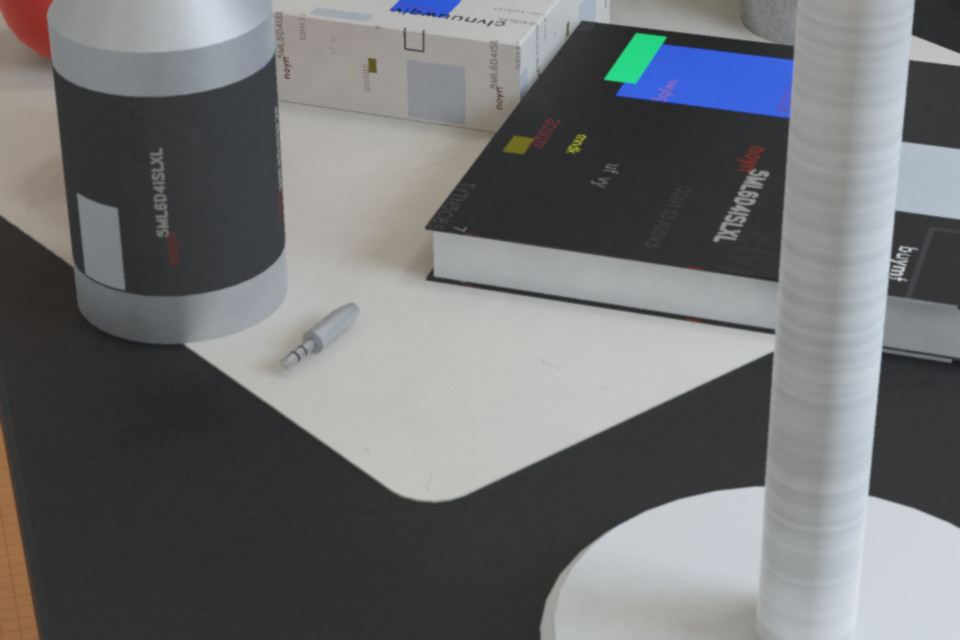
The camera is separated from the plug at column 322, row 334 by 625 millimeters.
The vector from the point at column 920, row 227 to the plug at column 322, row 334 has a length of 173 millimeters.
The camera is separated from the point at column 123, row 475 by 577 millimeters.
